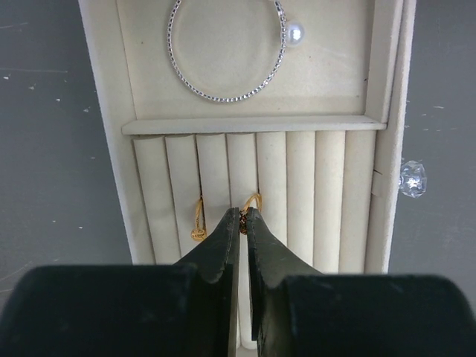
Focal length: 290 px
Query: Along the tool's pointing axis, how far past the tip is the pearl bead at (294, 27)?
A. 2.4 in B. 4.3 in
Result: A. 2.4 in
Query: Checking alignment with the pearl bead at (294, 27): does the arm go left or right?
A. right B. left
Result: A. right
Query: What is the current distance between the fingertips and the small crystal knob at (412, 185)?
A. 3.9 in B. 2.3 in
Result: A. 3.9 in
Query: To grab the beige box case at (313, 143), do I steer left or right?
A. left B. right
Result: B. right
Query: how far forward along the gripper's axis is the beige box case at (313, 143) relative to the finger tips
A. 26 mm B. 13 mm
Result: A. 26 mm
